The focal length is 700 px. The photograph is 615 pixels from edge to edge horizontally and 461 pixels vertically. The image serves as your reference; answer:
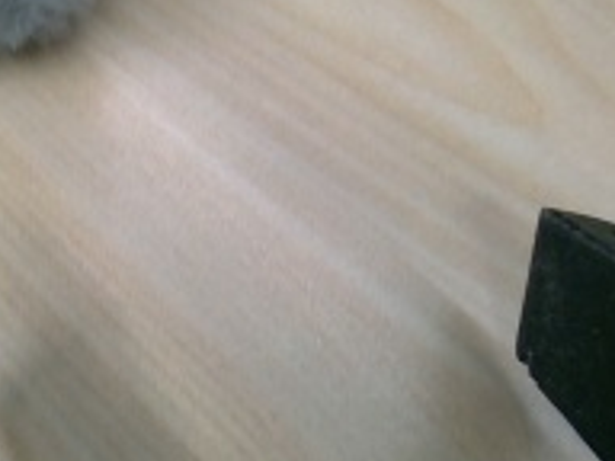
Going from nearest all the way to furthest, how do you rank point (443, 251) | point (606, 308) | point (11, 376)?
point (606, 308)
point (11, 376)
point (443, 251)

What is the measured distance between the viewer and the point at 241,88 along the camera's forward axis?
5.25 inches

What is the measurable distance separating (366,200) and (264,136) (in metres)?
0.022

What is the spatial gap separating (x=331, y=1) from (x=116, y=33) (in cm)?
4.5

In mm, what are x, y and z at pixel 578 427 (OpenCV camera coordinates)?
(30, 23, 89)

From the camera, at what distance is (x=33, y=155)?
0.121 meters

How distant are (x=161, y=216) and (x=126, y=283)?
14 mm

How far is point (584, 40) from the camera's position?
149 mm

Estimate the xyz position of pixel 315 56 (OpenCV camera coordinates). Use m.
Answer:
(0.001, -0.035, 0.139)

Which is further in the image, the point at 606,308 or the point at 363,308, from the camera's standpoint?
the point at 363,308

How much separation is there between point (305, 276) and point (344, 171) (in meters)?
0.022

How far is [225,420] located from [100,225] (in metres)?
0.039

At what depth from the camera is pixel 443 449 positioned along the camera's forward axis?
111mm

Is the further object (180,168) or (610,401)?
(180,168)

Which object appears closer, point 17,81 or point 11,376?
point 11,376

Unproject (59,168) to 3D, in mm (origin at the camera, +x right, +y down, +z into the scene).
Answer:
(-45, -11, 120)

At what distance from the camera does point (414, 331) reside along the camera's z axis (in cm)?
11.8

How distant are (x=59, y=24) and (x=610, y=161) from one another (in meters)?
0.107

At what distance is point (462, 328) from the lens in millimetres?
119

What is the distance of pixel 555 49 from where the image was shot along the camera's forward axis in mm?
147

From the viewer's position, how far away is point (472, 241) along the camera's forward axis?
0.414 ft

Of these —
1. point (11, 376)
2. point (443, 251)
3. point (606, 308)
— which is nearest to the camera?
point (606, 308)

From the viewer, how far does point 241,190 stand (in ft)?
0.407
